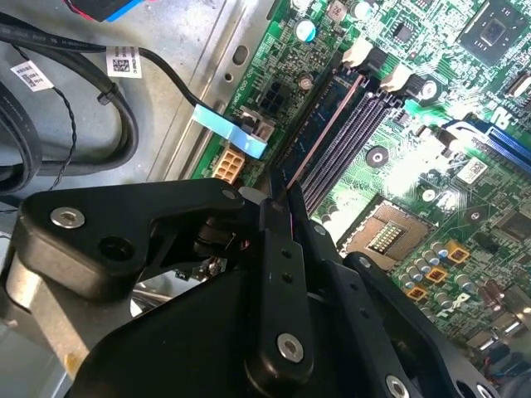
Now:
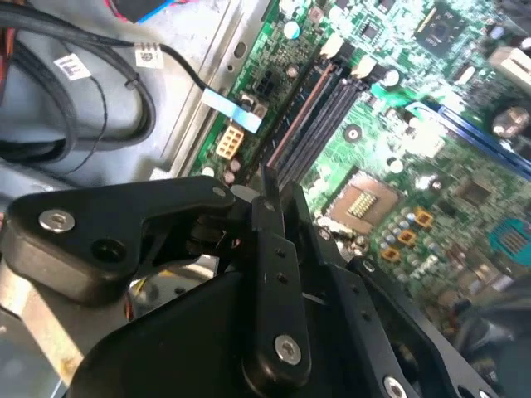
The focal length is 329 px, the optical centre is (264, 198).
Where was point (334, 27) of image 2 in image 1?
[359, 27]
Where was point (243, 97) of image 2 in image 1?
[244, 114]
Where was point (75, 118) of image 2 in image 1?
[37, 139]
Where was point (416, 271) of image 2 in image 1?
[444, 310]
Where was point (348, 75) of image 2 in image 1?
[376, 87]
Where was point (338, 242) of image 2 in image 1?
hidden
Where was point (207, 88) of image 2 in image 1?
[198, 103]
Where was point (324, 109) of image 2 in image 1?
[345, 128]
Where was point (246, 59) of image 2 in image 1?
[248, 66]
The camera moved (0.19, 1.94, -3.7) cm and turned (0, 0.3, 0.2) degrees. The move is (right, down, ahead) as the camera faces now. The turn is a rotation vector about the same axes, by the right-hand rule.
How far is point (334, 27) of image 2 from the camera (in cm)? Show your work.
Match in image 1: (359, 27)
Lens distortion: small
Without the rotation = (359, 27) rotated by (0, -0.3, -0.2) degrees = (357, 27)
Disparity in x = 357 − 334 = 23 px
Pixels from centre = 357 − 264 = 93 px
Depth = (focal length × move right − pixels from centre × move ahead) / disparity = (329 × 0.19 − 93 × (-3.7)) / 23 = (62.51 − (-344.1)) / 23 = 406.61 / 23 = 17.7 cm
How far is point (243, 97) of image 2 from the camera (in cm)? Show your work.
Match in image 1: (244, 114)
Lens distortion: small
Without the rotation = (244, 114) rotated by (0, -0.3, -0.2) degrees = (242, 114)
Disparity in y = 114 − 97 = 17 px
Pixels from centre = 114 − 198 = -84 px
Depth = (focal length × move down − pixels from centre × move ahead) / disparity = (329 × 1.94 − (-84) × (-3.7)) / 17 = (638.26 − 310.8) / 17 = 327.46 / 17 = 19.3 cm
